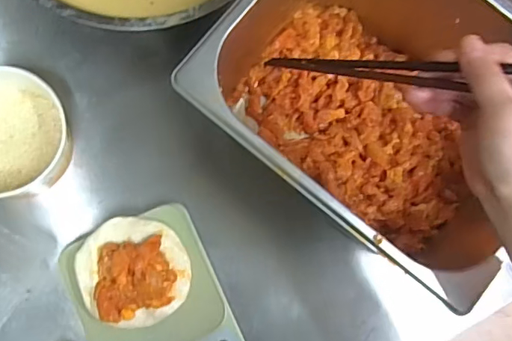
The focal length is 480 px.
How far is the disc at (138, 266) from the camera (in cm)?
47.8
